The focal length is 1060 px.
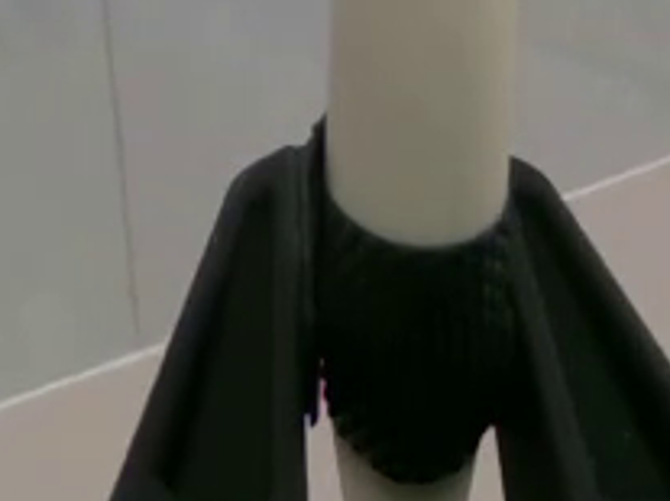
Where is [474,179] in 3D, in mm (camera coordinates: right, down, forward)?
(12, -6, 95)

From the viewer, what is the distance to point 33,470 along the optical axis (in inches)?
21.10

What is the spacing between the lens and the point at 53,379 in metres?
0.586

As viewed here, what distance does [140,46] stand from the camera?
20.41 inches

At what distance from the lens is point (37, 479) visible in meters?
0.532

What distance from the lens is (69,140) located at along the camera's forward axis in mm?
519

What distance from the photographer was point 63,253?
54.7 cm

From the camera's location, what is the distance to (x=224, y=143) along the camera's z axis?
57.8 centimetres

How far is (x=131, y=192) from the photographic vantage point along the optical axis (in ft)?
1.819

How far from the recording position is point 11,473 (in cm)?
53.3

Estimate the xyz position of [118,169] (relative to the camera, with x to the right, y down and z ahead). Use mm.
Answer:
(-112, -41, 544)
